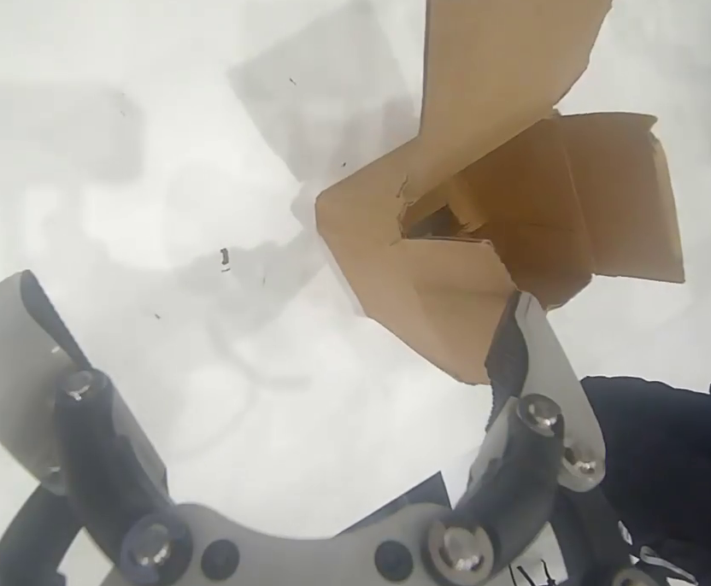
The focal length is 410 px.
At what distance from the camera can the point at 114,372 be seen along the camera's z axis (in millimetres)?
189

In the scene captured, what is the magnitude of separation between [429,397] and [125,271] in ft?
0.669

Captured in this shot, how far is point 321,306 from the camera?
0.751ft

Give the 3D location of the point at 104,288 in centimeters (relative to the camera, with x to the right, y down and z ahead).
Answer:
(-11.6, -0.2, 17.8)

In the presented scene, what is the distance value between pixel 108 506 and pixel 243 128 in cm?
16.9

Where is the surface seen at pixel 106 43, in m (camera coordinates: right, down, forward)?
(-0.103, -0.104, 0.152)

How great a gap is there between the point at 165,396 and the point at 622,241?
0.217m

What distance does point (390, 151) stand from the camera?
221 millimetres

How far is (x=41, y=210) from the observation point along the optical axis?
158mm

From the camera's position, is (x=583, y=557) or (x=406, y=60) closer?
(x=583, y=557)

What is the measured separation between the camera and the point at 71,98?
0.153m

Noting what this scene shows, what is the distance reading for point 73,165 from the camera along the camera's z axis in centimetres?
15.9

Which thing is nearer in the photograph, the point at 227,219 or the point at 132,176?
the point at 132,176

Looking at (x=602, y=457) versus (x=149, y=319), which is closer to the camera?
(x=602, y=457)

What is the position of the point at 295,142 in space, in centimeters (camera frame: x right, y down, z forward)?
(-3.0, -7.5, 19.8)

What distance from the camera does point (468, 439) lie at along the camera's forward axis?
1.025 feet

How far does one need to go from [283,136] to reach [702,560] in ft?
2.936

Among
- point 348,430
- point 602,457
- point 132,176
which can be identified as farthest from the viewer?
point 348,430

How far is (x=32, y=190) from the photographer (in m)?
0.155

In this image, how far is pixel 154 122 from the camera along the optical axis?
0.169m

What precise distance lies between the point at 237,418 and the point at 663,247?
209 millimetres

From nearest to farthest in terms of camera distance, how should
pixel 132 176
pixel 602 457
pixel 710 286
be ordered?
pixel 602 457 < pixel 132 176 < pixel 710 286

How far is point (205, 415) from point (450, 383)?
0.532 feet
